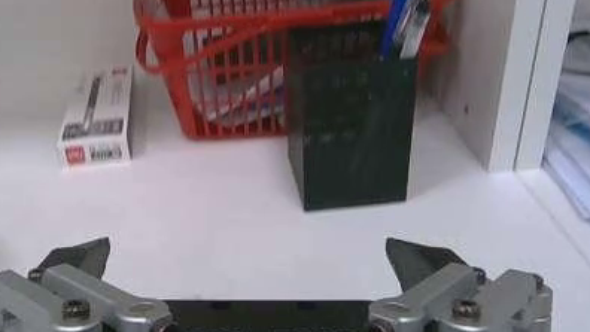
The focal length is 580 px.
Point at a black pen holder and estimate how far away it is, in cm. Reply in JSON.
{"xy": [349, 97], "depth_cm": 36.1}
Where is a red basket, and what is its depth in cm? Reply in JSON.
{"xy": [213, 18], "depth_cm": 42.0}
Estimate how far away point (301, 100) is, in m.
0.36
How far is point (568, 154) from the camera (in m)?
0.41
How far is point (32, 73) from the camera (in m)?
0.64
